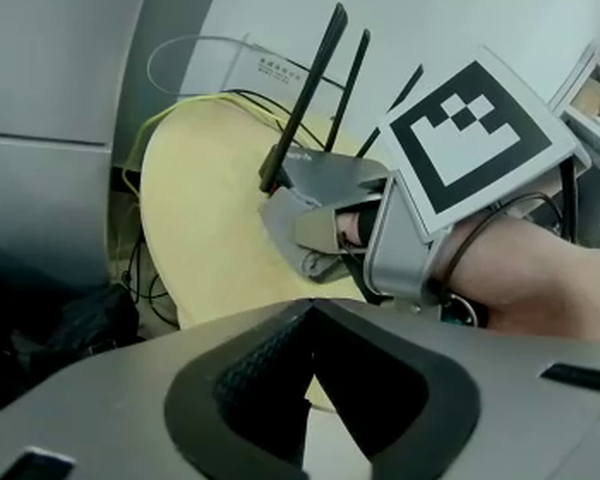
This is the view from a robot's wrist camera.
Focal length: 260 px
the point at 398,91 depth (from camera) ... 65.3 cm
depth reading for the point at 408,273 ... 10.8 cm
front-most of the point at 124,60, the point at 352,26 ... the point at 124,60
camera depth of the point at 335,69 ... 55.1 cm
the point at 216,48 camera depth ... 44.8 cm
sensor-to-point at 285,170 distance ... 28.7 cm
